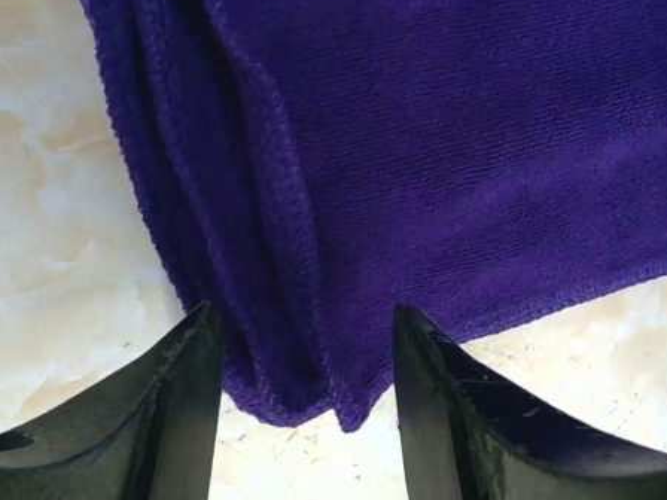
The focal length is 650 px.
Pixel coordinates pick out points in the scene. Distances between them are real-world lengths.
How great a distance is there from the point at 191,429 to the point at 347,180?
7.2 centimetres

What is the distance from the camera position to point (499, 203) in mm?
168

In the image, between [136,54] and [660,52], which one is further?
[660,52]

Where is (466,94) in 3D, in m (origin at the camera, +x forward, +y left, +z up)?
(0.153, -0.031, 0.037)

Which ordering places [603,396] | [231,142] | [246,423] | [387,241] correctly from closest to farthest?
[231,142]
[387,241]
[246,423]
[603,396]

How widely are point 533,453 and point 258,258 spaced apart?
89 millimetres

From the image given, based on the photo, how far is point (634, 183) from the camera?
7.36 inches

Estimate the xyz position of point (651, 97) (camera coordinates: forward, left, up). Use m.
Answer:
(0.171, -0.083, 0.040)

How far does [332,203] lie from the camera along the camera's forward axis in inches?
5.95

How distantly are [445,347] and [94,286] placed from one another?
0.087m

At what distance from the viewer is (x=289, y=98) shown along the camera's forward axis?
0.137m

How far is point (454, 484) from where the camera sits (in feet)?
0.273

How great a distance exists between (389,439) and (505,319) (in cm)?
5.9

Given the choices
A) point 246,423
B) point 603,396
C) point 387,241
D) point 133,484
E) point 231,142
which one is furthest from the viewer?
point 603,396

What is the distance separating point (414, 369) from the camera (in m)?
0.113

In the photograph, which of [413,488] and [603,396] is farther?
[603,396]

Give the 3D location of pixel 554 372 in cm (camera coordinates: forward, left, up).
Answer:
(23.1, -7.8, -4.3)

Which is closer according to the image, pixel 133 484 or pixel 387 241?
pixel 133 484

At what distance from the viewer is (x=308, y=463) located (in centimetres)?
20.7

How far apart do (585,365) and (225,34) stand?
0.180m

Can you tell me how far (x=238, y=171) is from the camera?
13.7 cm

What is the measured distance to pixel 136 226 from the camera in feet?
0.498

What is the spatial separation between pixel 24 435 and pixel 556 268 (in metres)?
0.154
